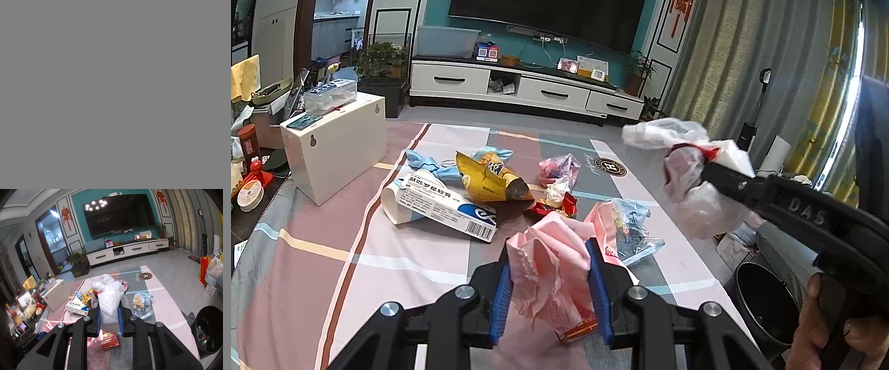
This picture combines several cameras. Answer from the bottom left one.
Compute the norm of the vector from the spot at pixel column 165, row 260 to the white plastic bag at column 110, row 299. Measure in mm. Approximately 1844 millimetres.
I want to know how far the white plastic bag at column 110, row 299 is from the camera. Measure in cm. Estimated at 9.8 centimetres.
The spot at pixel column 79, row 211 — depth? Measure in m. Its depth is about 1.570 metres.
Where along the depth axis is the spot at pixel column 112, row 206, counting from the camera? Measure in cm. It's 152.5 centimetres away.
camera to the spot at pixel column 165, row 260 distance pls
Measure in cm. The spot at pixel column 165, row 260 sits about 151.2 centimetres away.
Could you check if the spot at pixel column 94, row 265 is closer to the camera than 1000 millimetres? No
